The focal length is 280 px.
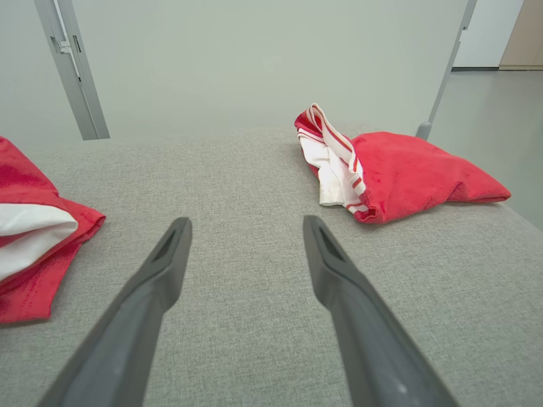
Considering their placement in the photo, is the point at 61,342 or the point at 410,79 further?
the point at 410,79

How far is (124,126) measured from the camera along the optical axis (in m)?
0.721

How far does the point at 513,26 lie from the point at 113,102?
3.942 meters

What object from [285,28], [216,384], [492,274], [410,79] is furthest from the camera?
[410,79]

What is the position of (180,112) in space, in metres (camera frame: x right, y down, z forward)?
(-0.247, -0.246, 0.732)

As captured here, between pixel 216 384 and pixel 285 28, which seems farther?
pixel 285 28

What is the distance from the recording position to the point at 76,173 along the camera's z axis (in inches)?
12.54

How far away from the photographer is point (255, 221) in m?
0.270

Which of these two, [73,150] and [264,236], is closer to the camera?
[264,236]

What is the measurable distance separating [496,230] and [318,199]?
0.173 meters

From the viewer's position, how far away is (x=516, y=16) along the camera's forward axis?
291.1 centimetres

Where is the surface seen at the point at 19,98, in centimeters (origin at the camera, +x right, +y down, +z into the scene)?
(-62.6, -26.5, 61.0)

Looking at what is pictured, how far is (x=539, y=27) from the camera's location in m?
2.984

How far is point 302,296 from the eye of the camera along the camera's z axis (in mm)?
214

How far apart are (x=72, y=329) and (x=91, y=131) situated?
700mm

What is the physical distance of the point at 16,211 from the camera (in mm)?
169

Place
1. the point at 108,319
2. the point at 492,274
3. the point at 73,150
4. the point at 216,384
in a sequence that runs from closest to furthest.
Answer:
the point at 108,319
the point at 216,384
the point at 492,274
the point at 73,150

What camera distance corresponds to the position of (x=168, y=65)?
660 mm

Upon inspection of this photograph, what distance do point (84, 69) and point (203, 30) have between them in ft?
0.996

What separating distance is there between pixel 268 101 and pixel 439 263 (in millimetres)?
633

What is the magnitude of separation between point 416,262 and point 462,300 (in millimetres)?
41

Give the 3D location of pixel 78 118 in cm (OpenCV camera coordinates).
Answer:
(-50.7, -22.5, 67.7)

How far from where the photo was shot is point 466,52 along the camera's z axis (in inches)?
120.23
